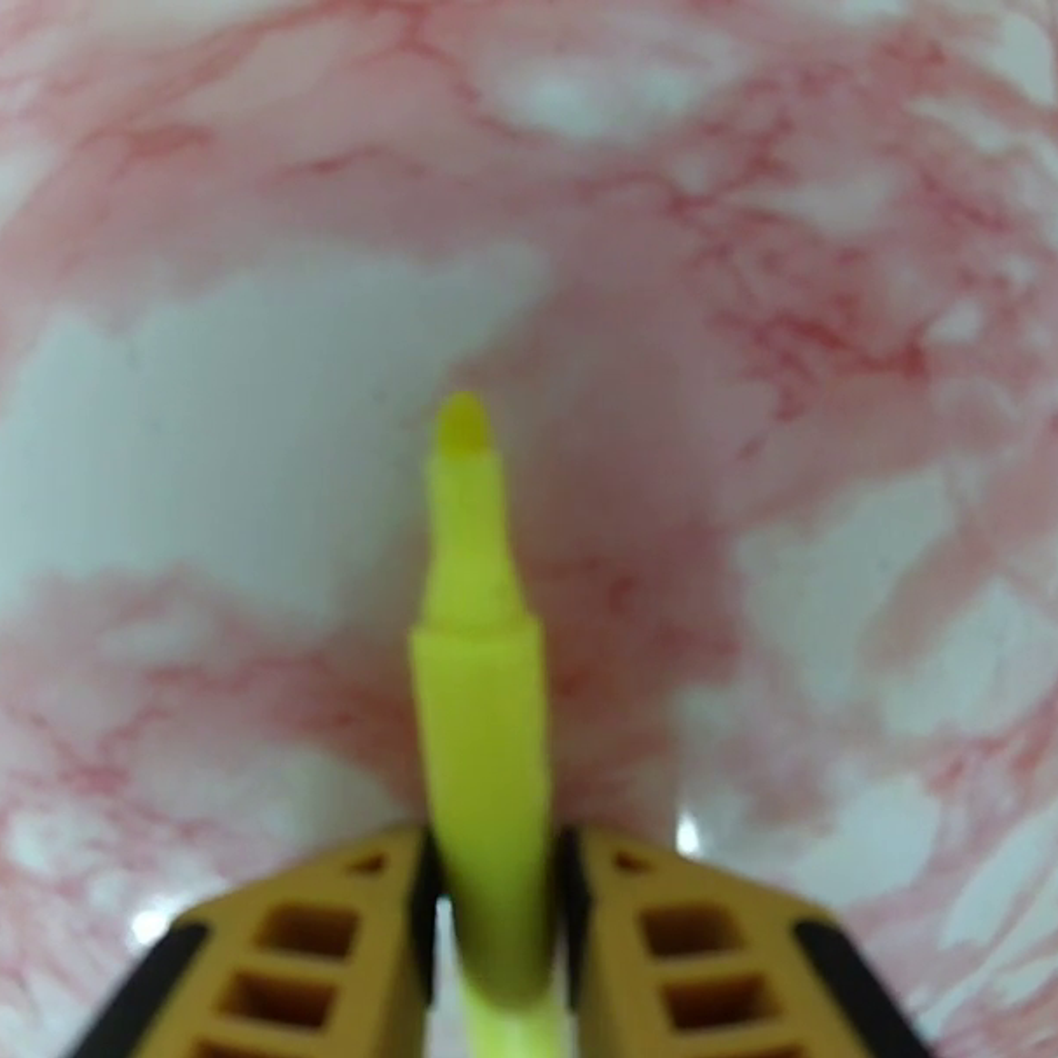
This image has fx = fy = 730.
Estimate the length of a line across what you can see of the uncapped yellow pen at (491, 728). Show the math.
Actual size: about 1.5 cm
Opposite edges: (419, 737), (548, 722)
Size in the image = sqrt((548 - 419)^2 + (737 - 722)^2) = 130 px
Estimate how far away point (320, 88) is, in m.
0.08
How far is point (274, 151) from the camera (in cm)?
8.2
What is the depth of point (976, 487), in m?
0.09
